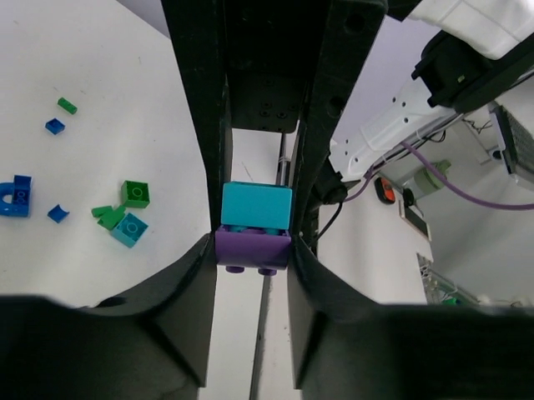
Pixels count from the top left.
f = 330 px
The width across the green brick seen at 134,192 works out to 35 mm.
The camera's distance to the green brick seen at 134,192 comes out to 449 mm.
